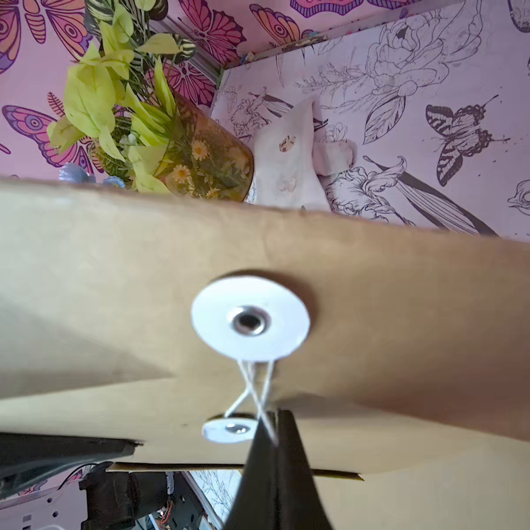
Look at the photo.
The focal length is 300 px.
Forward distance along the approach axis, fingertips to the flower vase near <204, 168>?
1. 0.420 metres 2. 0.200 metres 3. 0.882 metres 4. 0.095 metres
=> 1
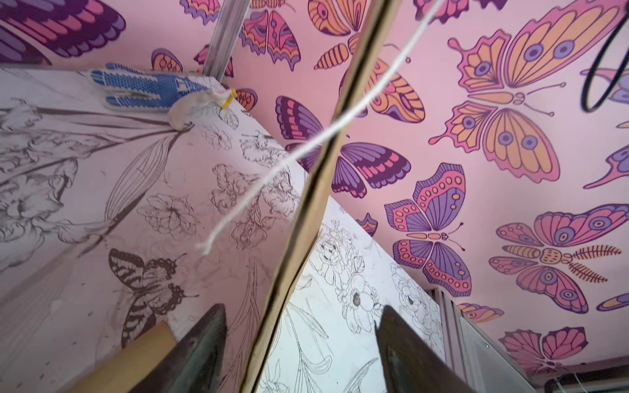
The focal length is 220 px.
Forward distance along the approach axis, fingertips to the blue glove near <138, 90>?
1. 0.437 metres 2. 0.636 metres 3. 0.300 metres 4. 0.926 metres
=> 3
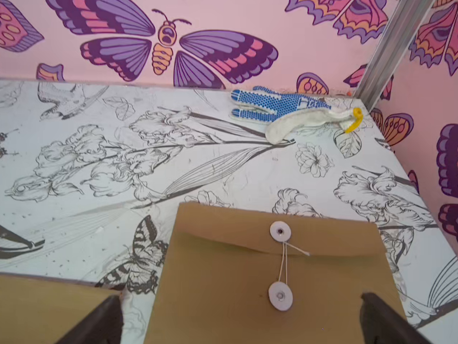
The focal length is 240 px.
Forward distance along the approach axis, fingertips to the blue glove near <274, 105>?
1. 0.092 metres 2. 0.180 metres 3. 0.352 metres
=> 3
